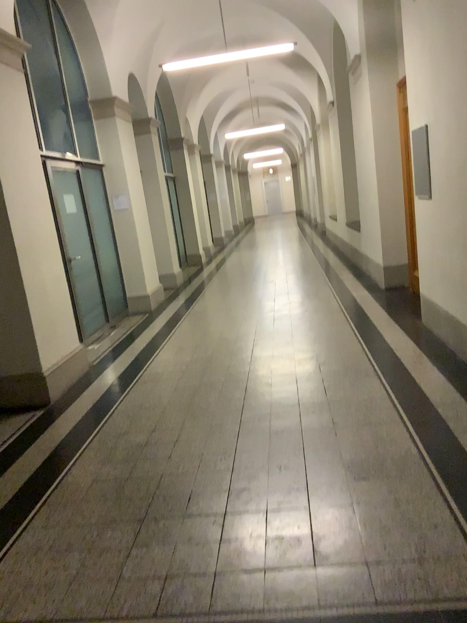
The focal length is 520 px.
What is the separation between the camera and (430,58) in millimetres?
3773

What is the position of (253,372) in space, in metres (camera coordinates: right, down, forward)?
(0.17, 0.58, 4.41)

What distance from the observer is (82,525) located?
99.1 inches

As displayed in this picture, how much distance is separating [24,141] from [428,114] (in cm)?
327

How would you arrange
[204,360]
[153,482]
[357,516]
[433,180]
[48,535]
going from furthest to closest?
[204,360]
[433,180]
[153,482]
[48,535]
[357,516]

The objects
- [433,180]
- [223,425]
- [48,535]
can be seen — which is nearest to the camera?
[48,535]

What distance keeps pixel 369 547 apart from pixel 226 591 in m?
0.61

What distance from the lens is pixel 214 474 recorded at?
283cm

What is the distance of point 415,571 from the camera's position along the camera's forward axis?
6.38 feet

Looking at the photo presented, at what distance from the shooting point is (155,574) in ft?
6.95

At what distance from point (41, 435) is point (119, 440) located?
67 cm

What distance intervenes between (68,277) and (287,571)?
3656 millimetres

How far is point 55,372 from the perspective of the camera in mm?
4559

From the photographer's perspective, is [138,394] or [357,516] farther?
[138,394]

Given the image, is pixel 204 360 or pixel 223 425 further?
pixel 204 360

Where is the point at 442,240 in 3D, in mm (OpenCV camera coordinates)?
(1768, -536, 4355)

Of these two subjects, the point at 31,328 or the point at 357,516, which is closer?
the point at 357,516

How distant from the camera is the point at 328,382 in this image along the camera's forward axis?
13.0 feet

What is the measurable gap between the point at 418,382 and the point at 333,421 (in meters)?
0.81

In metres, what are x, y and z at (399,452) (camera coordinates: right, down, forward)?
(0.90, 0.80, 2.80)

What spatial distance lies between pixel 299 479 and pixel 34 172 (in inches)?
132

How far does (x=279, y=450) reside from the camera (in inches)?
118

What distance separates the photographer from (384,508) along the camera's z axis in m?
2.34
